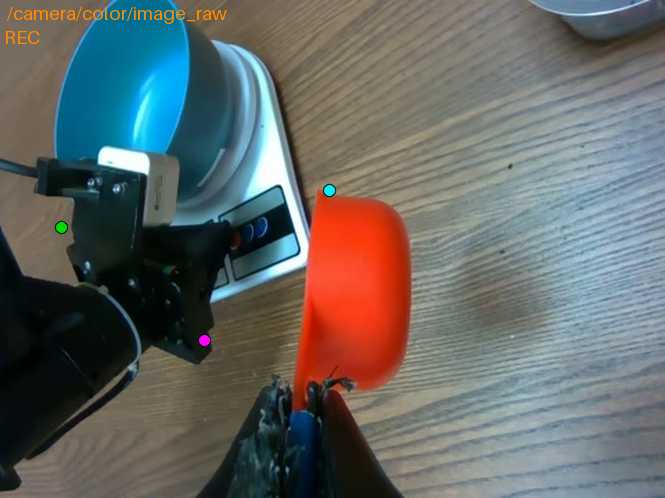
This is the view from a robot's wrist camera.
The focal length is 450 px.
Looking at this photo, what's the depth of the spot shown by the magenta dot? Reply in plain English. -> The depth is 10.9in.
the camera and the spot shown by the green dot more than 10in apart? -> yes
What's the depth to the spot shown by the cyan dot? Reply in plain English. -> Somewhere near 13.3in.
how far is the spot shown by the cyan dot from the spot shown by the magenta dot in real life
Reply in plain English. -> They're about 5.5in apart.
